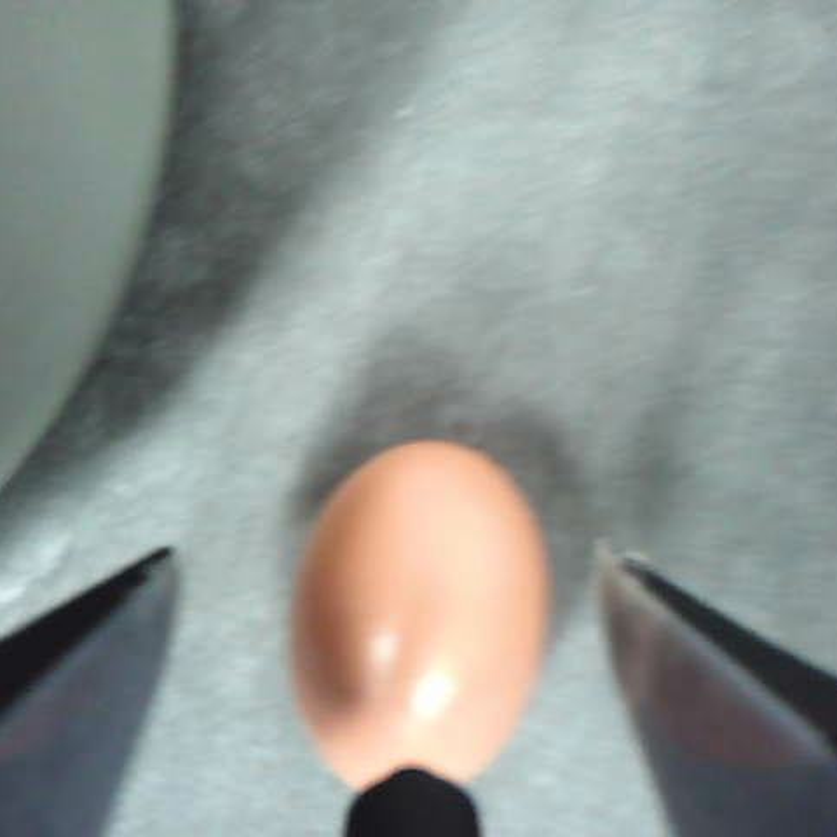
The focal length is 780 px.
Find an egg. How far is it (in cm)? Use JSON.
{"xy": [421, 583], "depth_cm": 12.0}
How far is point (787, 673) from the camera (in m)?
0.092
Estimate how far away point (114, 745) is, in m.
0.104
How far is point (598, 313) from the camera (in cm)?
15.1
